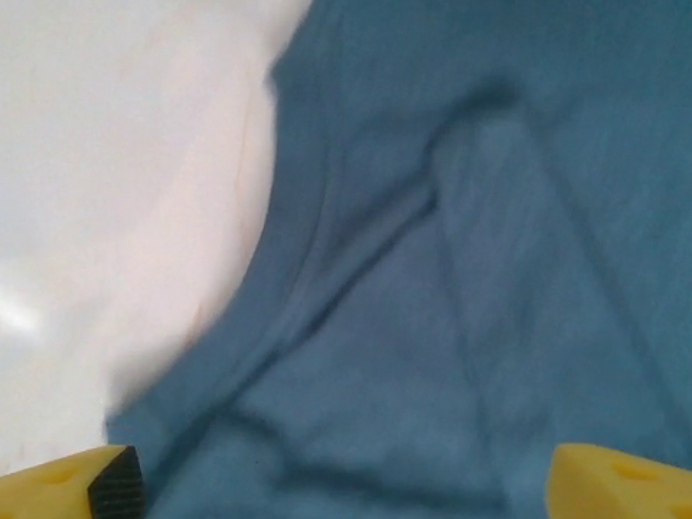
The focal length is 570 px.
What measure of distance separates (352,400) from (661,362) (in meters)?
0.117

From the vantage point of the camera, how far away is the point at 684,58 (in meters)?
0.197

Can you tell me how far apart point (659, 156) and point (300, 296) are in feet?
0.457

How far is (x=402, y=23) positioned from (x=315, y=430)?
0.156 m

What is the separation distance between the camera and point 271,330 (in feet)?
0.722

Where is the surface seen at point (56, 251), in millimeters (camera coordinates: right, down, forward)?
(-114, -3, 220)

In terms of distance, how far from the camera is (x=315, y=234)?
0.699ft

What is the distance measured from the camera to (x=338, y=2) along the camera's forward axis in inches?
7.92

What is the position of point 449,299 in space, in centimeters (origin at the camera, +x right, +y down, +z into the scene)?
(3.9, 1.5, 21.4)

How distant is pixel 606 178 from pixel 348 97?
0.097 meters

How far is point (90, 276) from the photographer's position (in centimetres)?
22.1

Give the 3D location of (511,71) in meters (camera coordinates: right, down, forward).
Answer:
(0.058, -0.066, 0.201)

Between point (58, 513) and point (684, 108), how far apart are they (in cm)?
21.9

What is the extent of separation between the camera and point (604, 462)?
0.269 ft

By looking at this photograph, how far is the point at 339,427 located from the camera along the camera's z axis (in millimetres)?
223

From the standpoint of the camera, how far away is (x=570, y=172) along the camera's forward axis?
0.205m

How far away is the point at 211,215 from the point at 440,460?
13.0 cm

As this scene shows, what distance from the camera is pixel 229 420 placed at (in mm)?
224

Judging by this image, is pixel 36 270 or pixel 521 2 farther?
pixel 36 270
